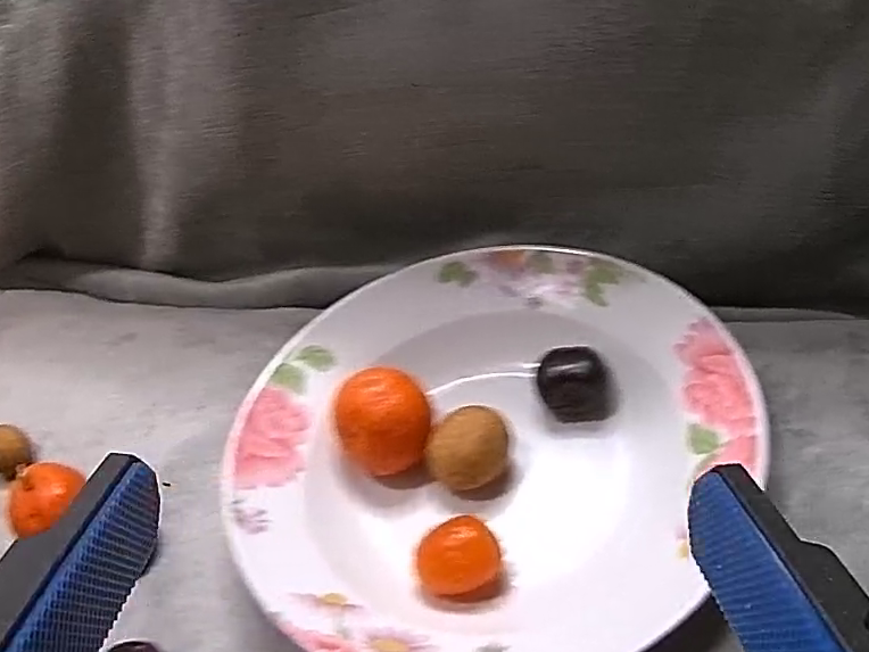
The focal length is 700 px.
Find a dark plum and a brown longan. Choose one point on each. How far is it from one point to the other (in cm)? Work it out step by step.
Dark plum: at (571, 384), depth ≈ 23.7 cm
Brown longan: at (466, 450), depth ≈ 22.1 cm
Difference across the image ≈ 4.2 cm
Depth difference = 23.7 - 22.1 = 1.6 cm
Total distance = sqrt(difference across the image^2 + depth difference^2) = sqrt(4.2^2 + 1.6^2) = 4.5 cm
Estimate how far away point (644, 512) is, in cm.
20.3
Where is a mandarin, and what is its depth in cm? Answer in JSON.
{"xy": [381, 418], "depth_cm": 22.9}
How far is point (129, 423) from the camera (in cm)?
29.6
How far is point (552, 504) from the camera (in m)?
0.222
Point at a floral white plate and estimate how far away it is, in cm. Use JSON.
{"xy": [722, 387], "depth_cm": 21.2}
